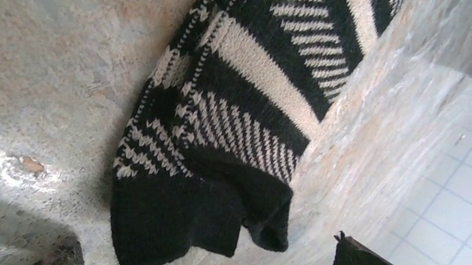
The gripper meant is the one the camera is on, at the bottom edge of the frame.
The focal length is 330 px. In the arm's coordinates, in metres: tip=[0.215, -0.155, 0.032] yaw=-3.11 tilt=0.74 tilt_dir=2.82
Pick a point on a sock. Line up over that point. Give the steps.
Sock: at (268, 44)
Where the gripper would land: (179, 225)
Error right in the picture ≈ 0.038 m
Error up in the picture ≈ 0.048 m
Picture right, in the arm's axes = (cos(yaw), sin(yaw)) = (cos(-3.11), sin(-3.11)) = (-1.000, -0.032)
Picture up, in the arm's axes = (-sin(yaw), cos(yaw)) = (0.032, -1.000)
Move = error right × picture right + error up × picture up = 0.038 × (-1.000, -0.032) + 0.048 × (0.032, -1.000) = (-0.036, -0.049) m
Target = tip + move = (0.215, -0.155) + (-0.036, -0.049) = (0.179, -0.204) m
Distance to move = √((-0.036)² + (-0.049)²) = 0.061 m
Lined up to begin with (within 0.02 m)? 0.061 ≥ 0.02, so no
